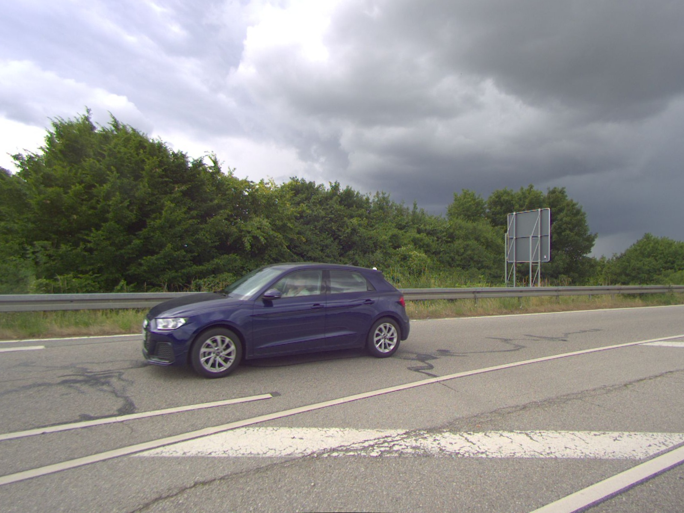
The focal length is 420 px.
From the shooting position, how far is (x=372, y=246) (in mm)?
23387

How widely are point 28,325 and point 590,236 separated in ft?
111

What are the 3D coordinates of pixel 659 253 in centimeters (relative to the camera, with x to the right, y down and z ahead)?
(2586, -24, 3396)

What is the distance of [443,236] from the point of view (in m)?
27.0

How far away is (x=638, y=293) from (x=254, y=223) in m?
16.4

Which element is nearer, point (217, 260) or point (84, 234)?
point (84, 234)

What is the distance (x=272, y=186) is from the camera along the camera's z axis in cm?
1989

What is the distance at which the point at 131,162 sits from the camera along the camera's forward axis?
15.0m

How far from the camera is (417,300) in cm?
684

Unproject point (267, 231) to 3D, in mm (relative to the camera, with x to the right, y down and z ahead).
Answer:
(-3132, -1006, 17762)

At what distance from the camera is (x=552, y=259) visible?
30344 millimetres

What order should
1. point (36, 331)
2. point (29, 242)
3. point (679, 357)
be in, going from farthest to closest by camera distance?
point (29, 242)
point (36, 331)
point (679, 357)

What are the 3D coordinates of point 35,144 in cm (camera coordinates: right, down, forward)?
(-1221, -428, 1695)

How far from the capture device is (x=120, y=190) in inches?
564

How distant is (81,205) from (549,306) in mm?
15349

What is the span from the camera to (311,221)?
2241 cm

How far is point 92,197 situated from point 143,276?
3.03 m

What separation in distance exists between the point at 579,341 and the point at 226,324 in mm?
6443

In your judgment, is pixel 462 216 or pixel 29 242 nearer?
pixel 29 242

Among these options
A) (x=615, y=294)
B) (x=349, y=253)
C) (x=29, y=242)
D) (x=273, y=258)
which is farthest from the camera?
(x=349, y=253)

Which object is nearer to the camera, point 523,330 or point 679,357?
point 679,357

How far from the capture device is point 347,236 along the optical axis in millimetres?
22402

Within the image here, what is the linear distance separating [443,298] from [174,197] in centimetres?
1050
